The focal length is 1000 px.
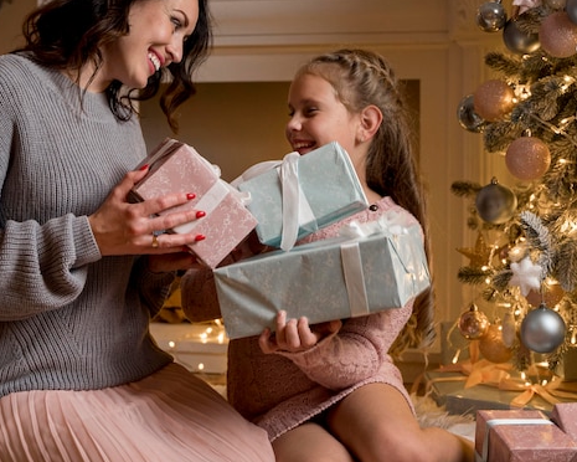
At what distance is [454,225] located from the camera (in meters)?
2.94

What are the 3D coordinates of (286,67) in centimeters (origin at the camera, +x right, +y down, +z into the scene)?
(-1, -50, 309)

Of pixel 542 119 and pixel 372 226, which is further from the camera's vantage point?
pixel 542 119

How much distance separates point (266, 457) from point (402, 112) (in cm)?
76

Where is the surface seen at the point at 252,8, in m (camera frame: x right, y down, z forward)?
(-0.11, -0.68, 3.04)

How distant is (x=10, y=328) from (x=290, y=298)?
442mm

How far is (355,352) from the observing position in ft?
5.68

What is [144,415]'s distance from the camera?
63.7 inches

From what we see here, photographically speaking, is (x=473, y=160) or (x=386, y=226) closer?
(x=386, y=226)

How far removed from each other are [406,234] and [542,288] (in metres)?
0.67

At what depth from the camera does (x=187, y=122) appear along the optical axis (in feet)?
12.1

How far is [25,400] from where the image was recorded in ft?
5.06

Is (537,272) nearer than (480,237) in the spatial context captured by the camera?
Yes

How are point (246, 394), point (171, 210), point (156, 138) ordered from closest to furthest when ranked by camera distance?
point (171, 210), point (246, 394), point (156, 138)

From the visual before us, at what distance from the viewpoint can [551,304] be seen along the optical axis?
7.31ft

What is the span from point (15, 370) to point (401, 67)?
176cm

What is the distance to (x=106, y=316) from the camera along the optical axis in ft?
5.41

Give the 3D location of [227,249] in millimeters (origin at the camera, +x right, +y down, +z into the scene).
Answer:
(-93, 27, 1532)

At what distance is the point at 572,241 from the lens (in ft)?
6.95

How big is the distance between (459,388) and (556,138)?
0.71 meters

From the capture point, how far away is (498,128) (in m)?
2.27

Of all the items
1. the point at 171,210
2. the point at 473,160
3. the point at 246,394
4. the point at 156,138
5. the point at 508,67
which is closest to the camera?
the point at 171,210

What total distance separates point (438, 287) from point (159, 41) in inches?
61.0
